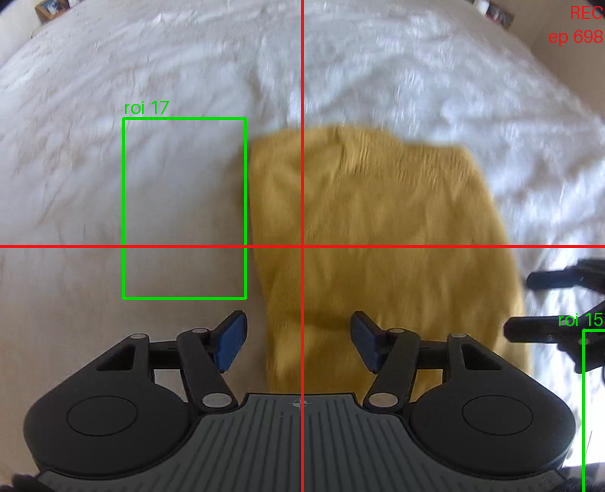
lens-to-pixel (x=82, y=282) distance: 7.3 inches
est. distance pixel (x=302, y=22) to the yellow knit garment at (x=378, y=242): 18.8 inches
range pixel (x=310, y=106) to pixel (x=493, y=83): 18.2 inches
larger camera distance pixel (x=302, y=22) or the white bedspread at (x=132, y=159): Pixel (x=302, y=22)
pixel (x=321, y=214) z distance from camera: 8.3 inches
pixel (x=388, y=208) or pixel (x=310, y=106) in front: Pixel (x=388, y=208)
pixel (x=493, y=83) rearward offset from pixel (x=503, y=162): 4.4 inches
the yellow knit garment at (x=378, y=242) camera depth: 8.1 inches
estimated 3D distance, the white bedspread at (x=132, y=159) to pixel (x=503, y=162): 17.8 inches
